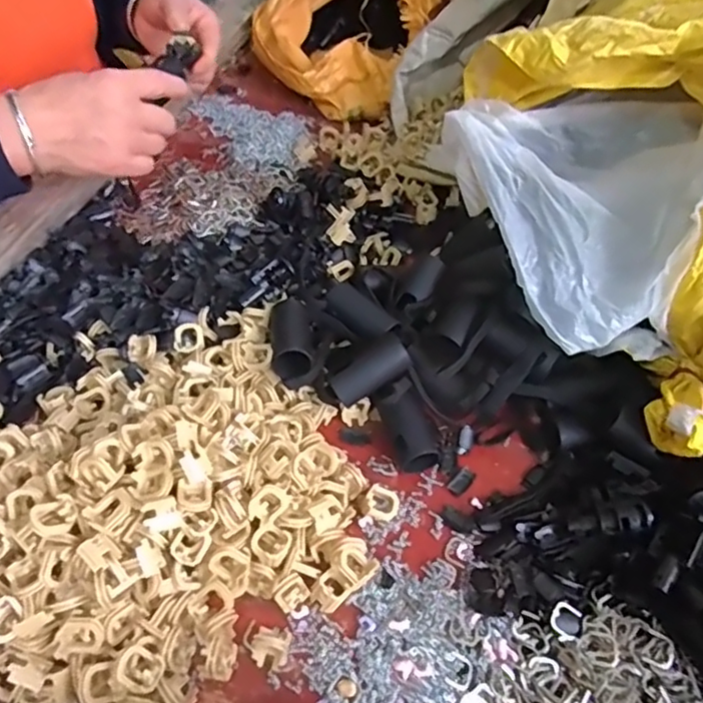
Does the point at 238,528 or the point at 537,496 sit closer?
the point at 238,528

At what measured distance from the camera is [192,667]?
1.189 ft

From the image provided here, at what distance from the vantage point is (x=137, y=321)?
469 mm

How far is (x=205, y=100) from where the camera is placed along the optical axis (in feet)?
2.359

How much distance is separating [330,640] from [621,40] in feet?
1.389

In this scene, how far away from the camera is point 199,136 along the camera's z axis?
26.88 inches

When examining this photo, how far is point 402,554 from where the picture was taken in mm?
412

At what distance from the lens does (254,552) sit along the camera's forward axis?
1.262 feet

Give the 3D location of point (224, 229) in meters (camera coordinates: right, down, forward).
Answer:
(-0.119, -0.114, 0.558)

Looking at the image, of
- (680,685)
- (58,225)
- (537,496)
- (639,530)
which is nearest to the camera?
(680,685)

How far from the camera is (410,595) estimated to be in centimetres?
39.1

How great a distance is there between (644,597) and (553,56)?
0.359 meters

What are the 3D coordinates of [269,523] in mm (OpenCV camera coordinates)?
(-54, 113, 392)

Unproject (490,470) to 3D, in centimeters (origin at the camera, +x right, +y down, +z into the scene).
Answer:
(10.6, 9.1, 45.6)

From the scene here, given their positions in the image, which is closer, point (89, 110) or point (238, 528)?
point (238, 528)

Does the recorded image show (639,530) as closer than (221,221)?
Yes

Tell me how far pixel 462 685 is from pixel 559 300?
0.252m

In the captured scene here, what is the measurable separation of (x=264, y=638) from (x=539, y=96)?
43.6cm

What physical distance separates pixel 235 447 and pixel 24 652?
0.168 meters

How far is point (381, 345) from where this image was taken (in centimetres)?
44.6

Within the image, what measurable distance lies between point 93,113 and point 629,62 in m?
0.393

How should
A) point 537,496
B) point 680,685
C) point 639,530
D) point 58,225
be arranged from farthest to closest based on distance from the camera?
point 58,225 > point 537,496 > point 639,530 > point 680,685

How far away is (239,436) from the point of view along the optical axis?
41.6 centimetres
